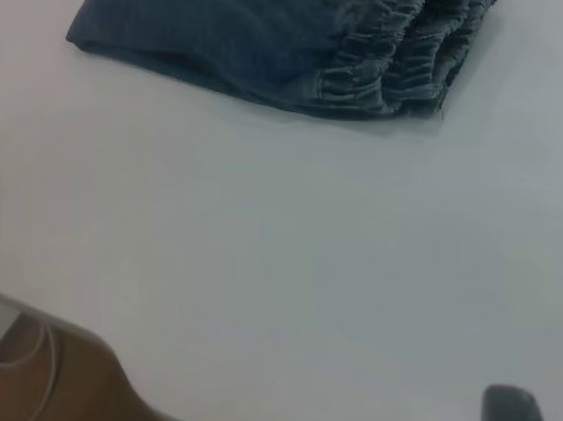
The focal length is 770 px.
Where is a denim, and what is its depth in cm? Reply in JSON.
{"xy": [319, 17], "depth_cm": 50.2}
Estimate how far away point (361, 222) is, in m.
0.471
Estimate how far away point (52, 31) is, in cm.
55.5
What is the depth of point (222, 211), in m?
0.477
